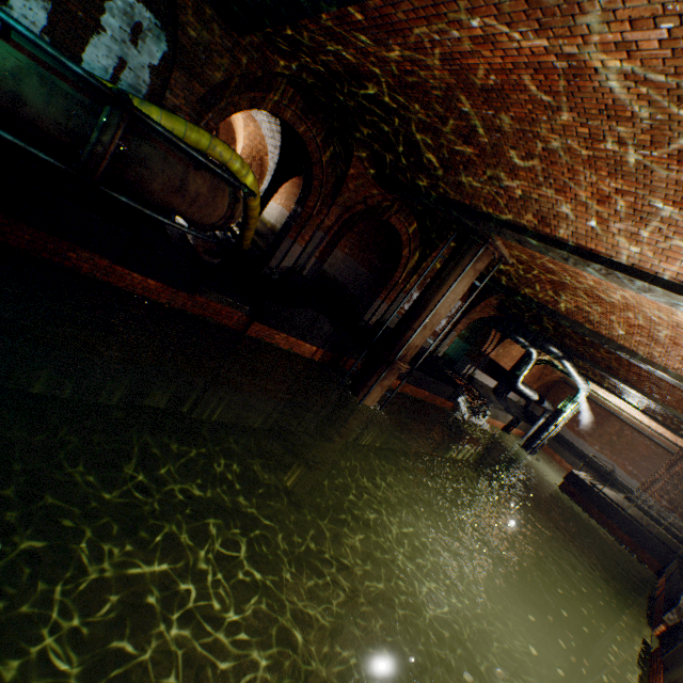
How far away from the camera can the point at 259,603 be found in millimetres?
7684

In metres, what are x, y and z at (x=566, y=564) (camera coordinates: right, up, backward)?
(11.80, -11.69, -17.94)

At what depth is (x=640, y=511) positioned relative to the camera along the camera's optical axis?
59.8 ft

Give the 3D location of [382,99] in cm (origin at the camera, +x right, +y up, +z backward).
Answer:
(76, 448, -633)

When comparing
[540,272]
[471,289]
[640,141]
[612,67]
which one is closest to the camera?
[612,67]

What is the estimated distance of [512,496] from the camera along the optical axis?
26.3m

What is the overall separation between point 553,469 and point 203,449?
28717 mm

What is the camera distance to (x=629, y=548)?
1658 cm

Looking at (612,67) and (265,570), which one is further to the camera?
(265,570)

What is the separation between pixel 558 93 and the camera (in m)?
3.60

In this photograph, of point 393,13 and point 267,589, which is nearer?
point 393,13

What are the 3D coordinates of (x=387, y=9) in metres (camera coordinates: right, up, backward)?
(0.51, 3.64, -3.74)

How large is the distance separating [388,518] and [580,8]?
48.7 ft

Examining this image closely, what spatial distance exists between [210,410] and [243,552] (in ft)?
12.8

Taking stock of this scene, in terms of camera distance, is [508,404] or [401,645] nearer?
[401,645]

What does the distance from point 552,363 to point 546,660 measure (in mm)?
16627

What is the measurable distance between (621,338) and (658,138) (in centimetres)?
700

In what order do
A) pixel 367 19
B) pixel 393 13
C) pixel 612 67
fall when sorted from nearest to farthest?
1. pixel 612 67
2. pixel 393 13
3. pixel 367 19

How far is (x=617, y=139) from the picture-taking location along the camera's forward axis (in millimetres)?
3660

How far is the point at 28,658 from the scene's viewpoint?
500 centimetres

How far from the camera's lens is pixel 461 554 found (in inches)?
582

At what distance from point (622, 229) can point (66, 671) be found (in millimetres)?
10391

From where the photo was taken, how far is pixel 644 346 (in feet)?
27.0
